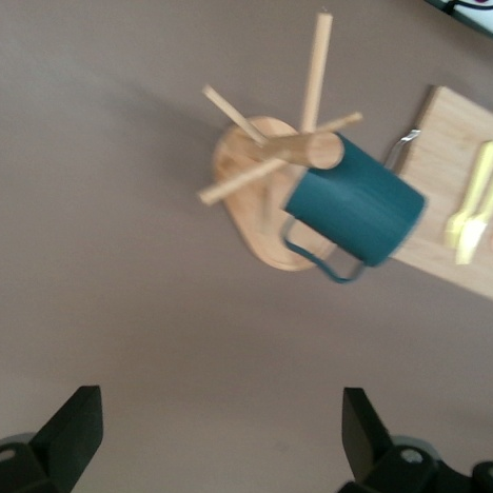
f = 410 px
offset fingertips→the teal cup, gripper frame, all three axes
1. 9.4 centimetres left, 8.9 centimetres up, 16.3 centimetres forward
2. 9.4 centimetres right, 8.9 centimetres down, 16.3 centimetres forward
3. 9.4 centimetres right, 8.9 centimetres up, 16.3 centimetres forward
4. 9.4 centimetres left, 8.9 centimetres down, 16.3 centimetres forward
3.
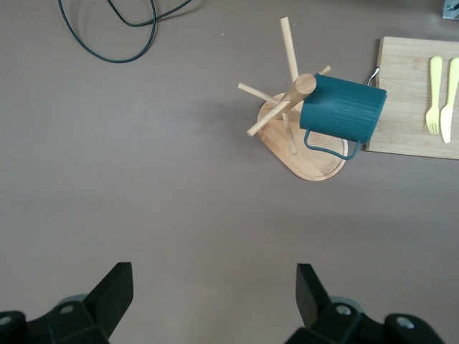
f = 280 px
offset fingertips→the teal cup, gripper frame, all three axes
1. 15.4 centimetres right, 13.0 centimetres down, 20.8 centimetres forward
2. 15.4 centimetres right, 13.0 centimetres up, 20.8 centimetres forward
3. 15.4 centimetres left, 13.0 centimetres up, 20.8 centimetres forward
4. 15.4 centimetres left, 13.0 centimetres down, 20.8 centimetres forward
2.
